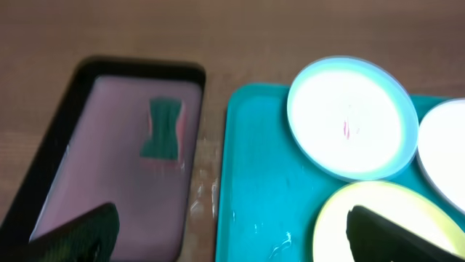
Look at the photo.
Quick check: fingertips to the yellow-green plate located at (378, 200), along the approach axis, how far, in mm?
154 mm

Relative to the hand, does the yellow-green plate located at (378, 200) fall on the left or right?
right

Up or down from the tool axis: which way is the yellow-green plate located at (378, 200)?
down

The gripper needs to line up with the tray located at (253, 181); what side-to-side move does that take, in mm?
right: 28 mm

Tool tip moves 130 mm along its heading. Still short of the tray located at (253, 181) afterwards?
yes

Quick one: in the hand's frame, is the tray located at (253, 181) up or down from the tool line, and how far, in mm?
down: 121 mm

